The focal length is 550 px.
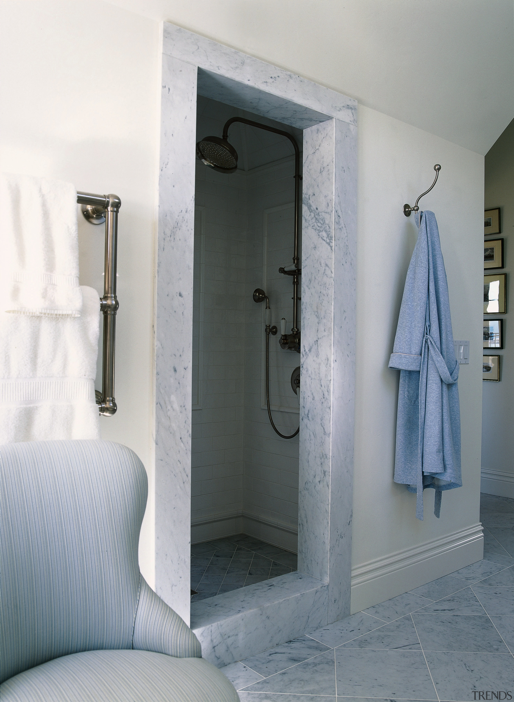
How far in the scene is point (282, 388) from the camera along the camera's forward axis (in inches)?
127

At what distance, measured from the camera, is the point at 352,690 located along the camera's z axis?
1.80 meters

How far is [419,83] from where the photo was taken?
2.48m

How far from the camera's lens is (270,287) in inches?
130

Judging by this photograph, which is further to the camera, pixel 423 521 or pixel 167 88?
pixel 423 521

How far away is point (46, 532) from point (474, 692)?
4.96ft

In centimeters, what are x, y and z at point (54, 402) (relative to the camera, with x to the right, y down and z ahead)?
(-52, 13, 142)

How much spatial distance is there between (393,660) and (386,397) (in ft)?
3.50

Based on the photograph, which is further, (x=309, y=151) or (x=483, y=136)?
(x=483, y=136)

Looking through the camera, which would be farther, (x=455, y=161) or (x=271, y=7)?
(x=455, y=161)

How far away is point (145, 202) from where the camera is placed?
1751mm

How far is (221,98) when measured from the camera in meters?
2.10

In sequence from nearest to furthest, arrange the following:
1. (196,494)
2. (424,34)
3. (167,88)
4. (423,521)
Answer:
(167,88)
(424,34)
(423,521)
(196,494)

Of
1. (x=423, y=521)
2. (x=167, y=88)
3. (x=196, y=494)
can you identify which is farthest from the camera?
(x=196, y=494)

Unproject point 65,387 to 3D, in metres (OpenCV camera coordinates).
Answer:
(-0.50, 0.09, 1.44)

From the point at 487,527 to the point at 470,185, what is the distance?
2173mm

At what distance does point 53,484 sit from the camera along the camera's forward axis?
1.14m

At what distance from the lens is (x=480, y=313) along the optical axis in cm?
307

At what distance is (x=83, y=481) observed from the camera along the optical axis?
1.16 meters

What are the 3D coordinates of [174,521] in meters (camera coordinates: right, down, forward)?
(-0.26, 0.55, 1.78)

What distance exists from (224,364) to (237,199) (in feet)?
3.39

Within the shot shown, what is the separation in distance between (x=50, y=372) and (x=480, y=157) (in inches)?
105

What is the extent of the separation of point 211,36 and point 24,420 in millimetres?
1390
